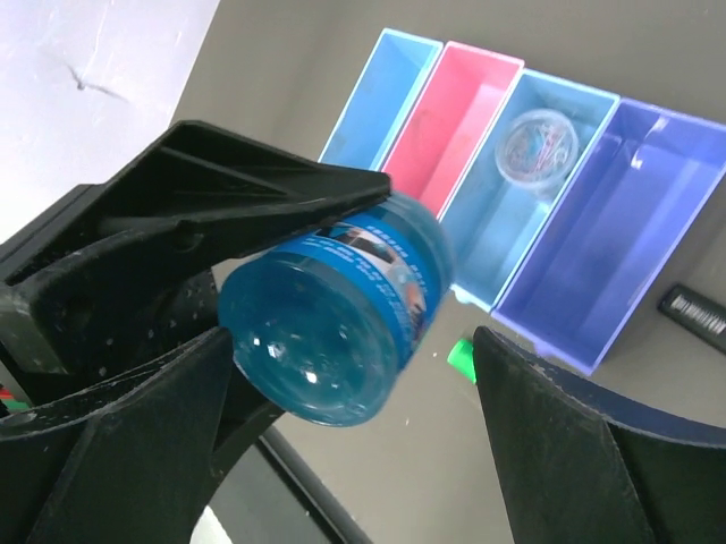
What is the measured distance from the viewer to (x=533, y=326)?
32.8 cm

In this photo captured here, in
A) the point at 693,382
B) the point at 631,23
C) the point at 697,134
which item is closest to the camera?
the point at 697,134

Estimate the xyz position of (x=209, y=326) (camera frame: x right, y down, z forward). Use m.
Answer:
(-0.066, 0.022, 0.190)

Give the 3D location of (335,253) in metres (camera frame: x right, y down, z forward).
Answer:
(-0.008, -0.006, 0.126)

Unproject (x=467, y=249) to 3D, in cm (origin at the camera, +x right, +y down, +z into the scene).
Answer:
(9.6, -2.4, 40.8)

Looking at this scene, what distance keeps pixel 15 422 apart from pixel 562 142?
0.352 m

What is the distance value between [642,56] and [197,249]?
1.271 ft

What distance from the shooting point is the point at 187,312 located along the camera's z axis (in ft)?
0.553

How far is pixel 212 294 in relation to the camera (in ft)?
0.634

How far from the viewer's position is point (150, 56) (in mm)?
721

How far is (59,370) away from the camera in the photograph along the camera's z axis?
96mm

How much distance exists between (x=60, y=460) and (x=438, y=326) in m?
0.378

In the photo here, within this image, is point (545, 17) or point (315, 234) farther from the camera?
point (545, 17)

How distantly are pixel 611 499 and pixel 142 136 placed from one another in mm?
876

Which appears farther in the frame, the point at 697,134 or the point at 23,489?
the point at 697,134

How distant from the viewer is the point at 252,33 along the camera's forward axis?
63.4 centimetres

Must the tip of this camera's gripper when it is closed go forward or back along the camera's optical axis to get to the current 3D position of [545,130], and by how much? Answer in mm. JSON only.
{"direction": "forward", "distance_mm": 189}

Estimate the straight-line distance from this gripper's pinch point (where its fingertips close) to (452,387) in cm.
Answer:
28.5

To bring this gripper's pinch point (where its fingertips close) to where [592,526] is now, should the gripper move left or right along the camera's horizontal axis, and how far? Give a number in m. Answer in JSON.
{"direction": "right", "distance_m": 0.042}

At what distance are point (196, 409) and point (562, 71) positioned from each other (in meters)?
0.404

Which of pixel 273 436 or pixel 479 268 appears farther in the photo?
pixel 273 436

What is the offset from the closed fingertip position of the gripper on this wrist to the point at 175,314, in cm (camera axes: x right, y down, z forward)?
(-6.4, -0.6, 1.0)

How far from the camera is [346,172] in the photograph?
0.159 m

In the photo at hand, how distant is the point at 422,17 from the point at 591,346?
0.372 metres

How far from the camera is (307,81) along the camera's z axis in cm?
55.9

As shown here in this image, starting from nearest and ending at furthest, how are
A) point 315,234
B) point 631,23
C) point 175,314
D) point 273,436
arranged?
1. point 315,234
2. point 175,314
3. point 631,23
4. point 273,436

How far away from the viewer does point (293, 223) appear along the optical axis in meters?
0.134
